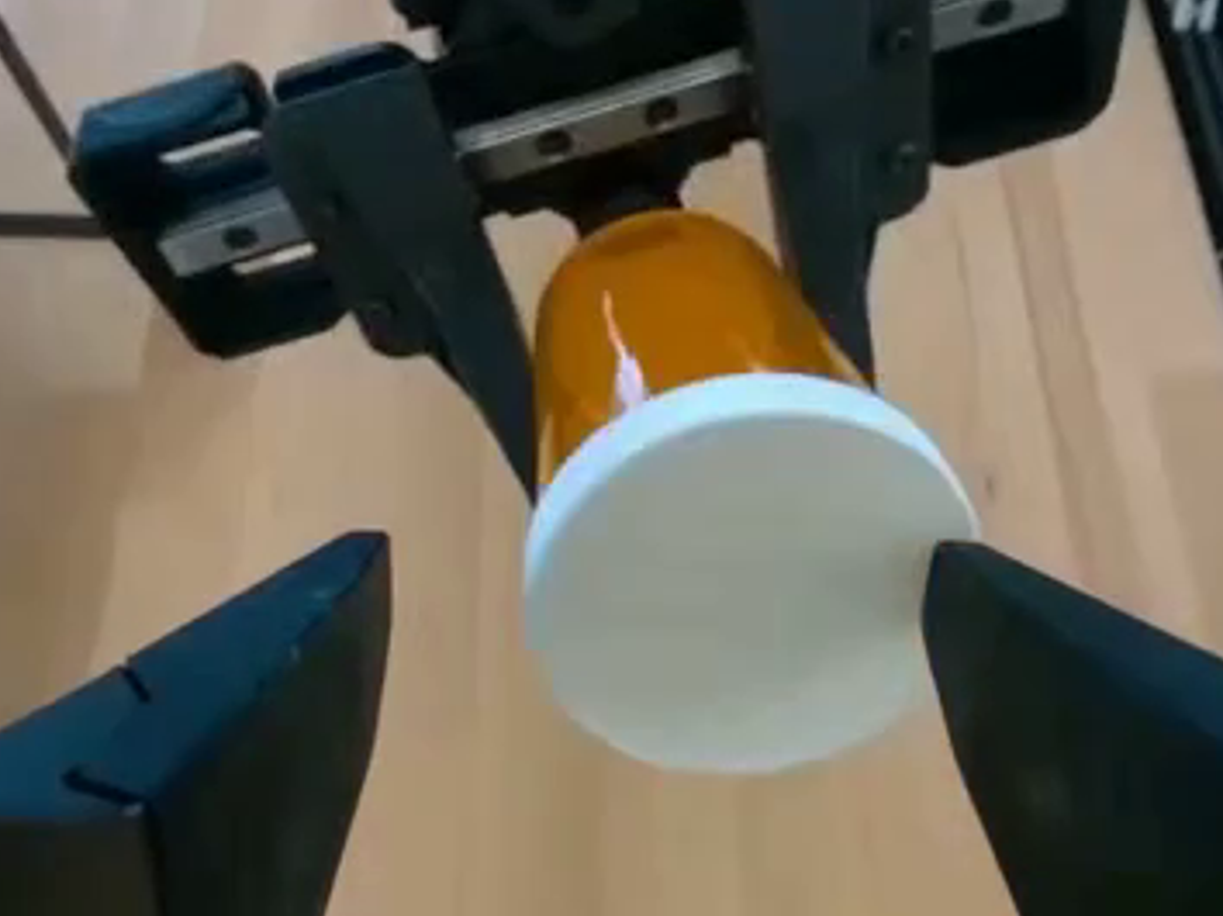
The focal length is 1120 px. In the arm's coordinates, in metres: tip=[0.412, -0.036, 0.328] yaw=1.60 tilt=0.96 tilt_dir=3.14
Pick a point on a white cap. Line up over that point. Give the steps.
White cap: at (747, 513)
Spot straight below the gripper: (665, 594)
Error right in the image ≈ 0.007 m
Error up in the image ≈ 0.005 m
Image right, in the arm's axes = (cos(yaw), sin(yaw)) = (cos(1.60), sin(1.60)) = (-0.029, 1.000)
Image up, in the arm's axes = (-sin(yaw), cos(yaw)) = (-1.000, -0.029)
Move = error right × image right + error up × image up = 0.007 × (-0.029, 1.000) + 0.005 × (-1.000, -0.029) = (-0.005, 0.007) m
Target = tip + move = (0.412, -0.036) + (-0.005, 0.007) = (0.407, -0.029) m
Distance to move = √((-0.005)² + 0.007²) = 0.009 m
Lined up before the move (within 0.02 m)? 0.009 < 0.02, so yes
